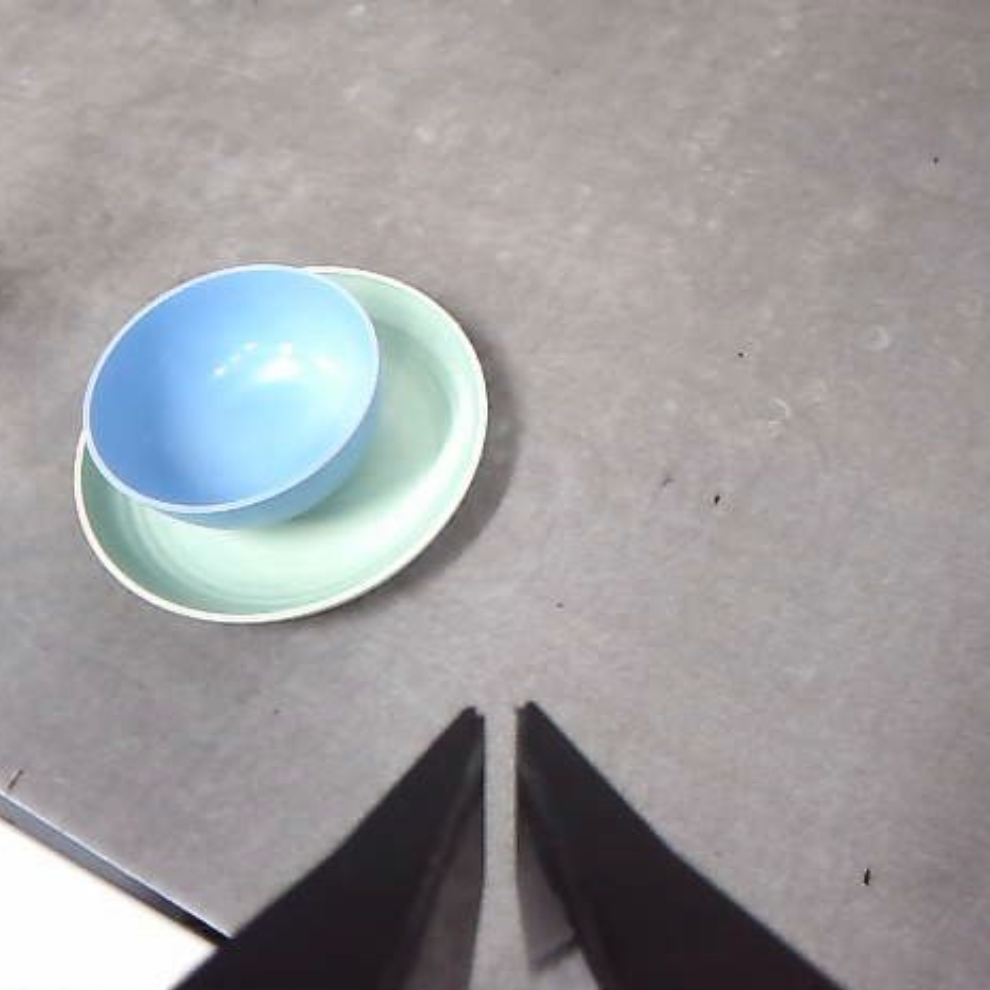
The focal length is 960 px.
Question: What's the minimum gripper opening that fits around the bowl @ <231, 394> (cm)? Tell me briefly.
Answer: In reality, the bowl @ <231, 394> is 13.3 cm wide.

